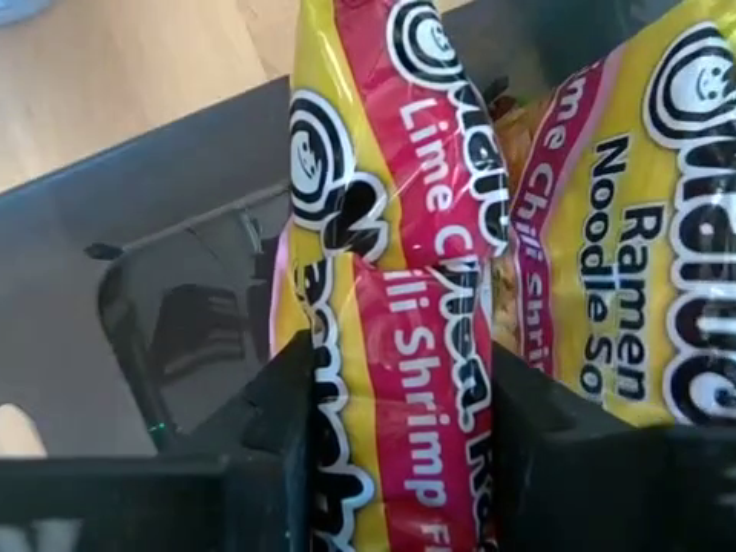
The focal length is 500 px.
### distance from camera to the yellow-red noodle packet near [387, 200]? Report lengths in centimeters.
The yellow-red noodle packet near [387, 200] lies at roughly 7.7 cm from the camera.

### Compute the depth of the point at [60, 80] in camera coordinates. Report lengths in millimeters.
The point at [60, 80] appears at a camera distance of 169 mm.

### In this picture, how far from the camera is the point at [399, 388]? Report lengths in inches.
The range from the camera to the point at [399, 388] is 2.9 in.

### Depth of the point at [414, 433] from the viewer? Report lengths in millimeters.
The estimated depth of the point at [414, 433] from the camera is 75 mm.

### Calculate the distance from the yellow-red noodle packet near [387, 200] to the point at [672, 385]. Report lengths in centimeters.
A string stretched from the yellow-red noodle packet near [387, 200] to the point at [672, 385] would measure 5.9 cm.

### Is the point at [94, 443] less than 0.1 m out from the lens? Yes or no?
no

